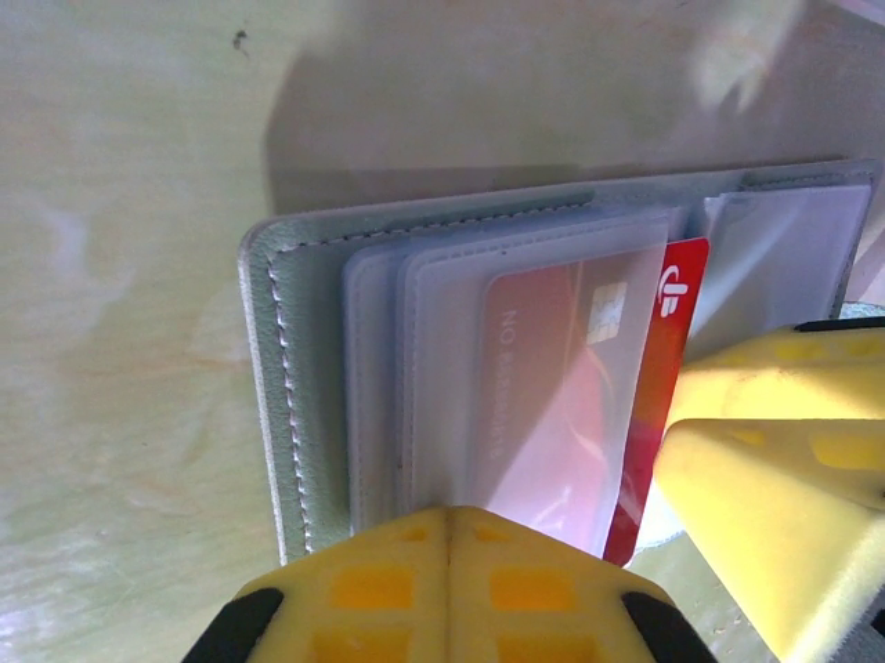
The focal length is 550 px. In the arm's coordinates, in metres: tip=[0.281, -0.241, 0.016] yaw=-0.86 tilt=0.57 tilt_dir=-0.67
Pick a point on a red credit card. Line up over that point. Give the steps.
Red credit card: pixel (686, 256)
Where the gripper would land: (448, 500)
Offset right in the picture ≈ 0.050 m
Offset up in the picture ≈ 0.037 m
Picture right, in the arm's axes = (cos(yaw), sin(yaw)) = (cos(-0.86), sin(-0.86)) = (0.652, -0.758)
Picture up, in the arm's axes = (-sin(yaw), cos(yaw)) = (0.758, 0.652)
Move = offset right × picture right + offset up × picture up = 0.050 × (0.652, -0.758) + 0.037 × (0.758, 0.652) = (0.061, -0.014) m
Goal = tip + move = (0.281, -0.241) + (0.061, -0.014) = (0.342, -0.255) m
Length of the move = √(0.061² + (-0.014)²) = 0.063 m
Lined up before the move (within 0.02 m)? 0.063 ≥ 0.02, so no
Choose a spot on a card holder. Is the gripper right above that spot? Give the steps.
Card holder: pixel (293, 256)
Where the gripper would land: (448, 500)
Offset right in the picture ≈ -0.021 m
Offset up in the picture ≈ 0.046 m
Picture right, in the arm's axes = (cos(yaw), sin(yaw)) = (cos(-0.86), sin(-0.86)) = (0.652, -0.758)
Picture up, in the arm's axes = (-sin(yaw), cos(yaw)) = (0.758, 0.652)
Move = offset right × picture right + offset up × picture up = -0.021 × (0.652, -0.758) + 0.046 × (0.758, 0.652) = (0.021, 0.046) m
Goal = tip + move = (0.281, -0.241) + (0.021, 0.046) = (0.302, -0.195) m
Length of the move = √(0.021² + 0.046²) = 0.051 m
Lined up (within 0.02 m)? 0.051 ≥ 0.02, so no
